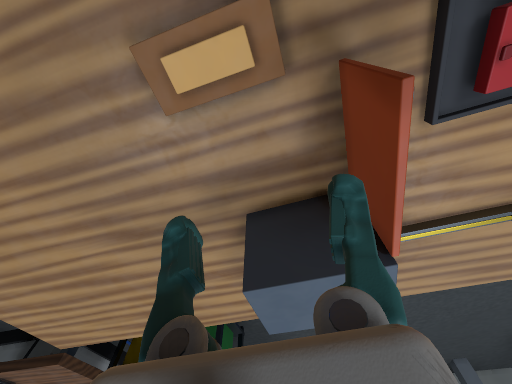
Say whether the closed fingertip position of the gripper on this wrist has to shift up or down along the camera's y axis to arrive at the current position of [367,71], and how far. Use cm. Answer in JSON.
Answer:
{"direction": "up", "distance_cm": 13.4}

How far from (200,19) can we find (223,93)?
83mm

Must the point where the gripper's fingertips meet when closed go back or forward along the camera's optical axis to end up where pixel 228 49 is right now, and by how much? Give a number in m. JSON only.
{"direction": "forward", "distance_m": 0.143}

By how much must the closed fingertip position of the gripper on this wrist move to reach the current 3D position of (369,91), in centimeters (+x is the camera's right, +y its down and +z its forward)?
(11.8, -11.7, 11.2)

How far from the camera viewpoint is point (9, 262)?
573 millimetres

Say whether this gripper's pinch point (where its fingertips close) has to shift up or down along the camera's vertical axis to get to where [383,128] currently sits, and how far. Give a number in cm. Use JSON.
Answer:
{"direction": "up", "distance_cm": 7.5}

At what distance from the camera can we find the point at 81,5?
27.8cm

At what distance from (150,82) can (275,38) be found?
173 millimetres

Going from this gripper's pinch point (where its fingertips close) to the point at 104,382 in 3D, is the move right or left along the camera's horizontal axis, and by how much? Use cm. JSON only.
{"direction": "left", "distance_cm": 3.5}

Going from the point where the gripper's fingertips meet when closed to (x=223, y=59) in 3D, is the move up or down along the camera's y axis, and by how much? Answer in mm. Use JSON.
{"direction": "up", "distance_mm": 173}

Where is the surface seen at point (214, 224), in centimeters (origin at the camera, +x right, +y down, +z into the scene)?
(-9.3, 7.3, 49.6)

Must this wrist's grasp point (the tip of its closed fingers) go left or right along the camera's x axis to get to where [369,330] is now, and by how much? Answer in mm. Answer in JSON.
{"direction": "right", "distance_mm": 19}

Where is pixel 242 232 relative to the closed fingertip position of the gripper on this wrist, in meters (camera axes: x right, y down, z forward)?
(-0.034, 0.083, 0.388)

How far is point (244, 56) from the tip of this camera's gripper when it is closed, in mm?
230

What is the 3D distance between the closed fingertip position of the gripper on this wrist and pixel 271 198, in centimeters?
33.3

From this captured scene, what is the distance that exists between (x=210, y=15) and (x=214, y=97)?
9.0cm

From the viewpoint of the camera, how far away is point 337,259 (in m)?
0.088

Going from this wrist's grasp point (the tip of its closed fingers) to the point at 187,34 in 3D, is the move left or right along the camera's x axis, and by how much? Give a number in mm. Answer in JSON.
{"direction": "left", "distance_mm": 85}

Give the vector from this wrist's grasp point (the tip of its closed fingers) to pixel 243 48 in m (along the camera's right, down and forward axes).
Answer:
(-0.017, -0.183, 0.143)

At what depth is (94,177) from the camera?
42.5cm
